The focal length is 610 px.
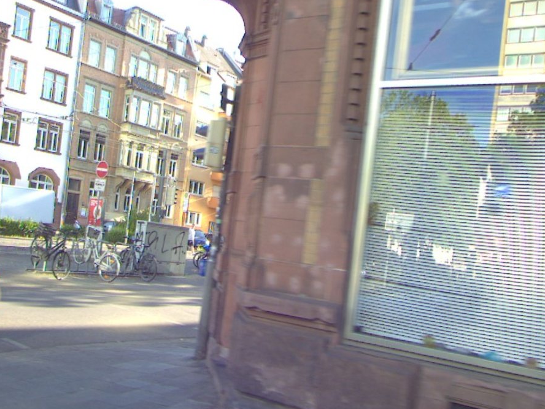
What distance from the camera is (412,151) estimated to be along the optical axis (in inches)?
179

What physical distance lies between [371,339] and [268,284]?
2.73 ft

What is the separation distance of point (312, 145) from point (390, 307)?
134 centimetres

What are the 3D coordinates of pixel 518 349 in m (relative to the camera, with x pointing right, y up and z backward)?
(1.58, -0.91, -4.13)

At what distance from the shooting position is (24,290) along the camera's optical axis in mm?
11813

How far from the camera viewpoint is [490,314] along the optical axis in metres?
4.19

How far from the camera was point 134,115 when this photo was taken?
5747 centimetres

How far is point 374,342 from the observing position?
13.8ft

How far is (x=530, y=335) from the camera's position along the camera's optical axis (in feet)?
13.4

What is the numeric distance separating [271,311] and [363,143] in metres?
1.33

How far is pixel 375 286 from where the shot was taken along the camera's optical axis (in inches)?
179

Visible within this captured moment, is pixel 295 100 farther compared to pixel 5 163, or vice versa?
pixel 5 163

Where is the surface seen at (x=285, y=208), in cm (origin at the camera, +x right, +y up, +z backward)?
(8, -3, -456)

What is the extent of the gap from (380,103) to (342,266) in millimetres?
1125

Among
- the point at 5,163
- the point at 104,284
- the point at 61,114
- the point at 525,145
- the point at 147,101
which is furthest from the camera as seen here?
the point at 147,101

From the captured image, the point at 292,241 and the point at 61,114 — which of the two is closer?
the point at 292,241

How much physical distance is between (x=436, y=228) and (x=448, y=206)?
7.1 inches

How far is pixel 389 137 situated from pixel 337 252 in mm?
933

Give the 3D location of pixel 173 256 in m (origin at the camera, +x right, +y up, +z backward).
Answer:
(-3.34, -1.68, -20.12)

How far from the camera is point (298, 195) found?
4536 millimetres

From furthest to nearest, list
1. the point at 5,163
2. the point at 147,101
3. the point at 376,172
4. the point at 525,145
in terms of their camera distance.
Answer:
1. the point at 147,101
2. the point at 5,163
3. the point at 376,172
4. the point at 525,145

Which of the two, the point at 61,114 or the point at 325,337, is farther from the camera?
the point at 61,114

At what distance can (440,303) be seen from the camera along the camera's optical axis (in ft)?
14.4
